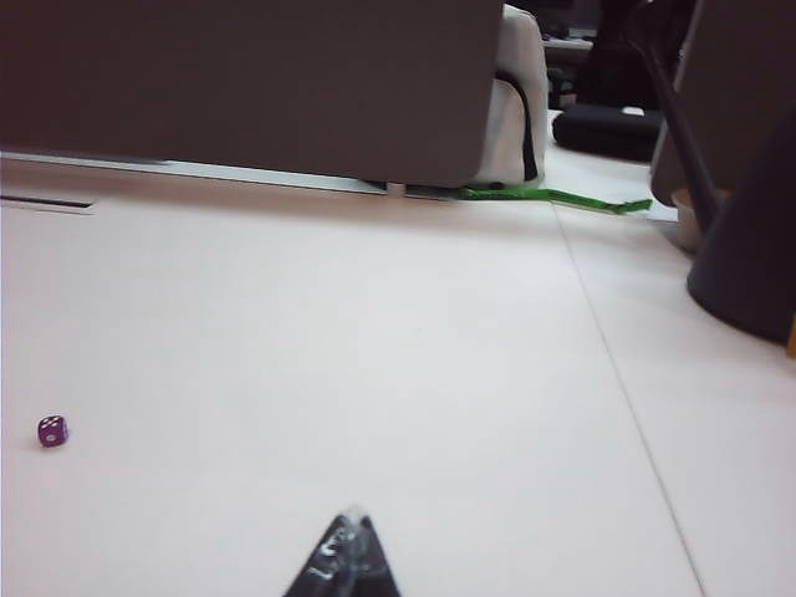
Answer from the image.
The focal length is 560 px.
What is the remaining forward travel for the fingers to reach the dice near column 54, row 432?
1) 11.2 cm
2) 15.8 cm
2)

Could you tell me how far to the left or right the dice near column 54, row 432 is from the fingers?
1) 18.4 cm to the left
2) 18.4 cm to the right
1)

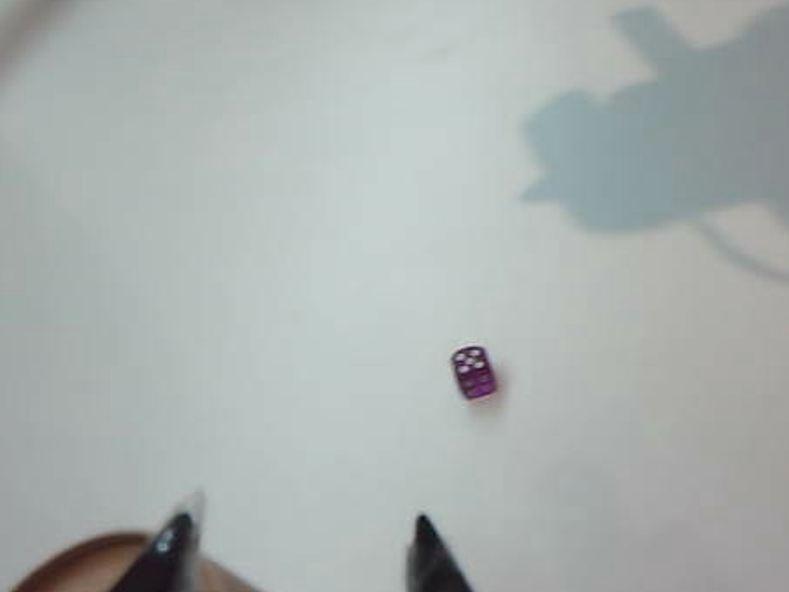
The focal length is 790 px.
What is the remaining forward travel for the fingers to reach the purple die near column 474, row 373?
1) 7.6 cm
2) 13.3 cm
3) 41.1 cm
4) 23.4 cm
2)

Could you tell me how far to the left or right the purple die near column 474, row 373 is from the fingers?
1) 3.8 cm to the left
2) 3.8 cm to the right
2)

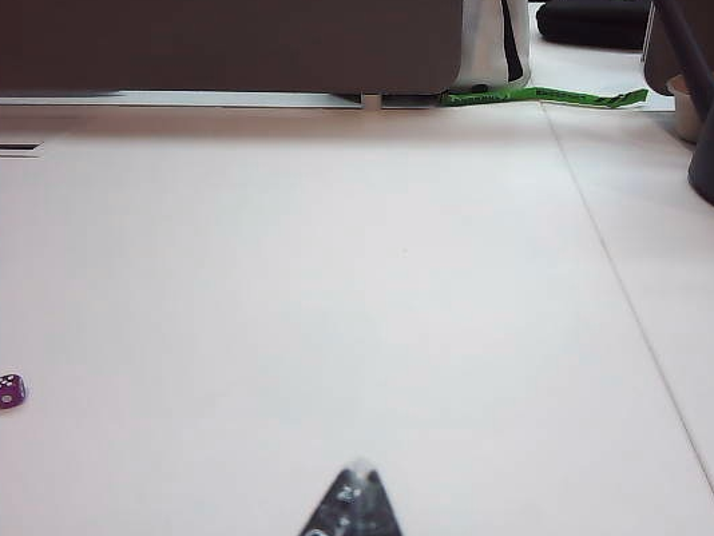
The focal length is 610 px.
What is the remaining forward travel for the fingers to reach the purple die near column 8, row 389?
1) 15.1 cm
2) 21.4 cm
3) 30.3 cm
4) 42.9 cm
1)

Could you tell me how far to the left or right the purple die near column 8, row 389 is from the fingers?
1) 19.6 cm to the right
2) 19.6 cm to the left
2)

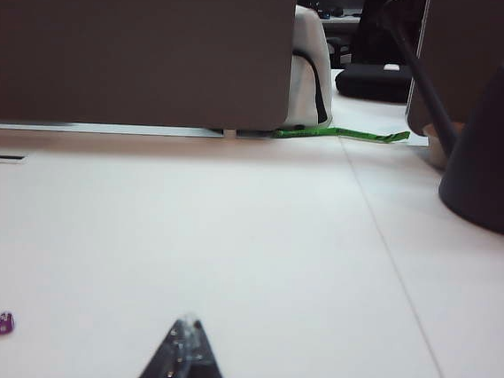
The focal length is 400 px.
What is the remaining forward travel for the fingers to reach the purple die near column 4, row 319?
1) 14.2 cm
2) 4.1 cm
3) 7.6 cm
1)

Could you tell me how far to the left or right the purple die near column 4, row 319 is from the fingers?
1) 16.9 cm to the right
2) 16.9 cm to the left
2)

